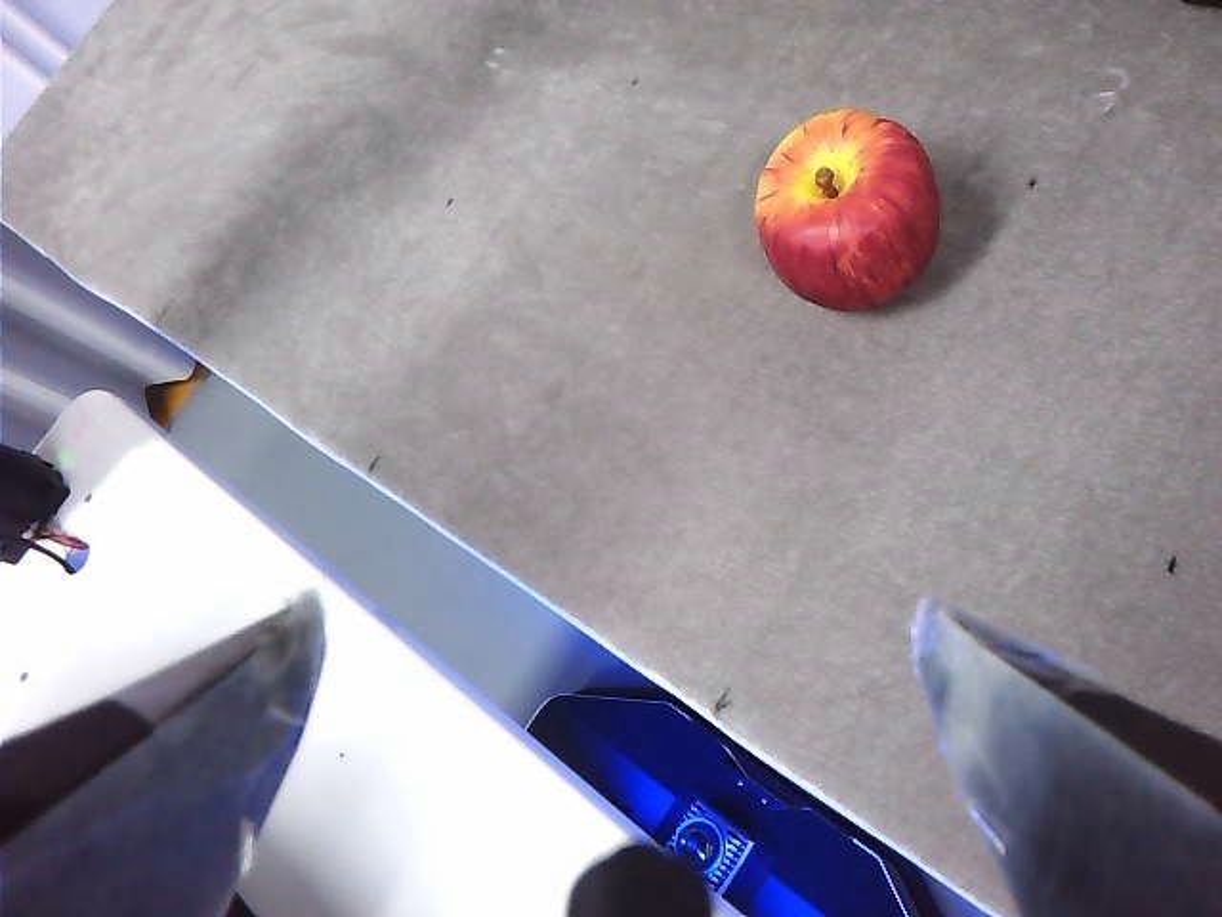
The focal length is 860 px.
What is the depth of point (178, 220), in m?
0.589
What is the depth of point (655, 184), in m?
0.440
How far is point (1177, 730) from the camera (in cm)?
9.3
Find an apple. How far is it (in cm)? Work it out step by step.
Position in the image: (846, 195)
Endpoints: (846, 109), (846, 308)
Size in the image = 308 - 109 = 199 px
Actual size ≈ 7.5 cm
Distance = focal length · actual size / size in the image = 860 · 7.5 / 199 = 32.4 cm
